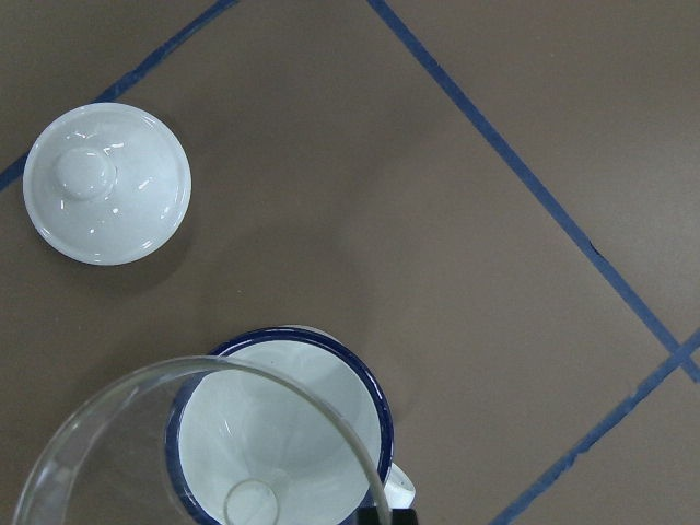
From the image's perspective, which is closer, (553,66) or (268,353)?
(268,353)

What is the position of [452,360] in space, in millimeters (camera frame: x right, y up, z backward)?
(70, -66, -352)

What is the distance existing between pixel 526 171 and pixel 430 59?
0.104 meters

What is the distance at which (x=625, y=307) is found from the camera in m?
0.360

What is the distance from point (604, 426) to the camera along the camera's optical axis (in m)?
0.356

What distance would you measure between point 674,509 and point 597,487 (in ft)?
0.191

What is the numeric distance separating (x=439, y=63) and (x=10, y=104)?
0.297 metres

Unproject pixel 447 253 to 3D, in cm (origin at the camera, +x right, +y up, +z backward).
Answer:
(6.8, 0.9, -35.5)

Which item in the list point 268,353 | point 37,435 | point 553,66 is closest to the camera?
point 268,353

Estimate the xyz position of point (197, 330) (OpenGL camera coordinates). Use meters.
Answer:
(-0.104, -0.044, -0.345)

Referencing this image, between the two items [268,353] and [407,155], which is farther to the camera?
[407,155]

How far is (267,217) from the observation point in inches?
13.78

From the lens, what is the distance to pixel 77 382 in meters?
0.339

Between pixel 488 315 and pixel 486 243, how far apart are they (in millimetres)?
50

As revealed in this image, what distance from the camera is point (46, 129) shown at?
33.2cm

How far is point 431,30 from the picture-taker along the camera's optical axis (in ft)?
1.184

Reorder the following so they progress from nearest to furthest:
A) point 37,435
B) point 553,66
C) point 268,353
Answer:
point 268,353
point 37,435
point 553,66

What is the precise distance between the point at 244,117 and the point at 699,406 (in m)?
0.380

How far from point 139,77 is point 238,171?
0.094 metres

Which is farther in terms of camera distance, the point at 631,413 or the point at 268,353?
the point at 631,413

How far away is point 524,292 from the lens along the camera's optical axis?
0.357 m

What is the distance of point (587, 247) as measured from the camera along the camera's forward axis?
1.183 feet

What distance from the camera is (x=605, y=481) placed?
1.161 feet
